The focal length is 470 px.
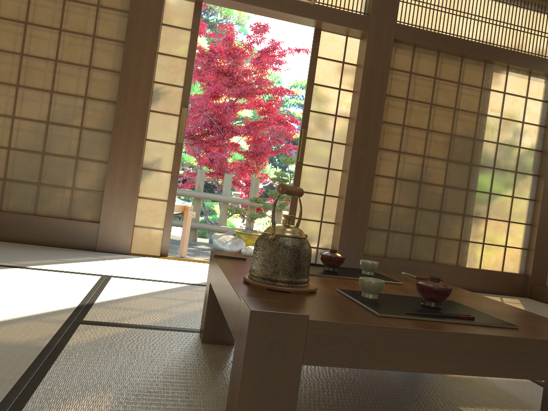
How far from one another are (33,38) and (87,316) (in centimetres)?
276

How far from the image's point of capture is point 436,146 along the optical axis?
4543 mm

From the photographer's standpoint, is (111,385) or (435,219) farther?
(435,219)

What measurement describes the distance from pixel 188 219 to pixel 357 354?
4038 millimetres

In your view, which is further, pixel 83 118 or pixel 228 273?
pixel 83 118

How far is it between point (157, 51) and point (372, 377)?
10.5ft

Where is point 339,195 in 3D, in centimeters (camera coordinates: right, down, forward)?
(61, -9, 443)

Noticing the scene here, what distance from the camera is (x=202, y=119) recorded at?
7.40m

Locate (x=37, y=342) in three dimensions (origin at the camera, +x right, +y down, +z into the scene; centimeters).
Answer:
(-80, 46, 161)

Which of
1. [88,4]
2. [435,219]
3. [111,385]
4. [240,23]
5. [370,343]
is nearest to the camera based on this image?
[370,343]

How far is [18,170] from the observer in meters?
3.78

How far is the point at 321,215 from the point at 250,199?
206cm

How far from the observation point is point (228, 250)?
228 inches

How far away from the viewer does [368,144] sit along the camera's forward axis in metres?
4.29

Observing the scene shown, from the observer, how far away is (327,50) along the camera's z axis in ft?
14.4

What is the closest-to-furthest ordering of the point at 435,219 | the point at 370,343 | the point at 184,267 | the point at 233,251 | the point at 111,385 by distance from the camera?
the point at 370,343
the point at 111,385
the point at 184,267
the point at 435,219
the point at 233,251

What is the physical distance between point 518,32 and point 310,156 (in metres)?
2.45

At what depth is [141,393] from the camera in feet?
4.34

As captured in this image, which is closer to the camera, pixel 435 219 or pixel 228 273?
pixel 228 273

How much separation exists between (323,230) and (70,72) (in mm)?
2555

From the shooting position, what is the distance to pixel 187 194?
260 inches

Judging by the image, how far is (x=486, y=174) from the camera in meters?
4.67

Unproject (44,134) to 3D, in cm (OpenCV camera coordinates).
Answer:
(-184, -57, 381)
